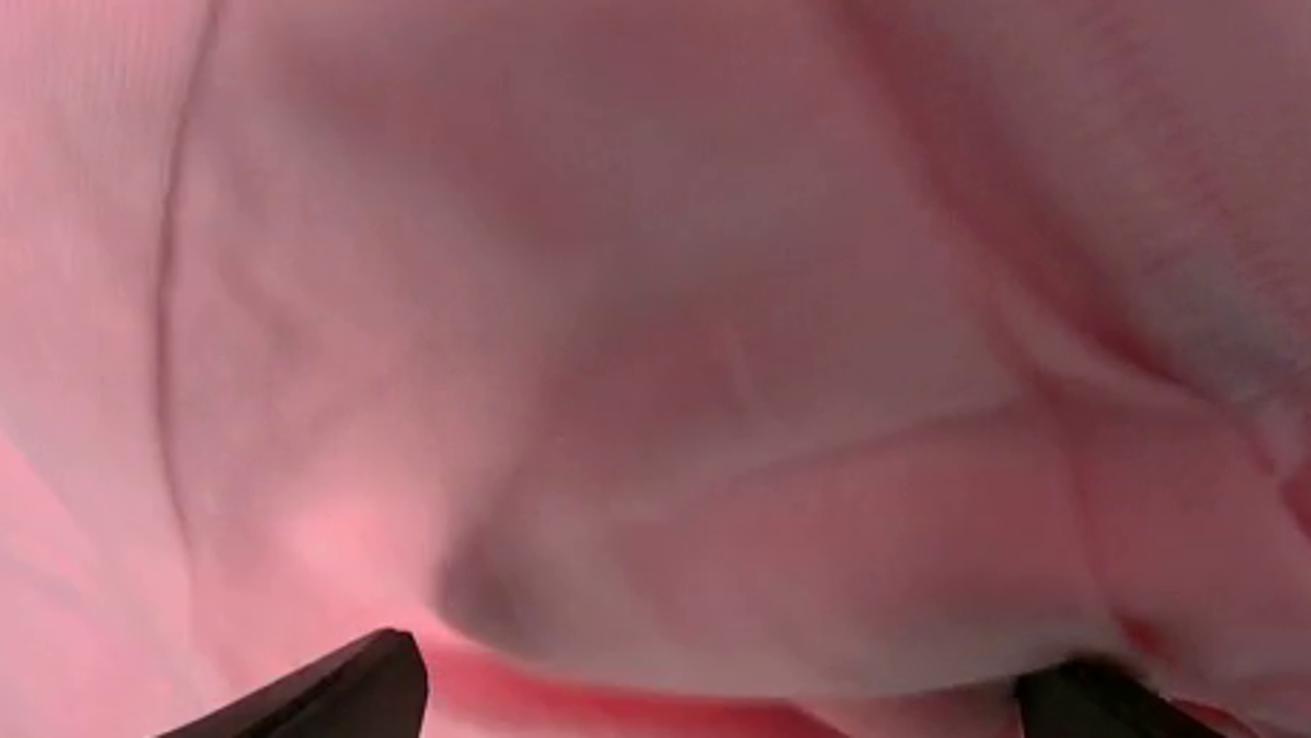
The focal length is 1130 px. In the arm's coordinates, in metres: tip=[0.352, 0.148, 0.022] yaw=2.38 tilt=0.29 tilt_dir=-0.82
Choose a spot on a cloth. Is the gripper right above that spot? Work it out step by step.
Cloth: pixel (784, 285)
Going straight down, the gripper lands at: (722, 656)
Offset right in the picture ~ 0.005 m
Offset up in the picture ~ 0.054 m
Picture right, in the arm's axes = (cos(yaw), sin(yaw)) = (cos(2.38), sin(2.38)) = (-0.724, 0.690)
Picture up, in the arm's axes = (-sin(yaw), cos(yaw)) = (-0.690, -0.724)
Move = offset right * picture right + offset up * picture up = 0.005 * (-0.724, 0.690) + 0.054 * (-0.690, -0.724) = (-0.041, -0.036) m
Target = tip + move = (0.352, 0.148) + (-0.041, -0.036) = (0.311, 0.112) m
Distance to move = sqrt((-0.041)**2 + (-0.036)**2) = 0.055 m
Lined up (within 0.02 m)? 0.055 >= 0.02, so no
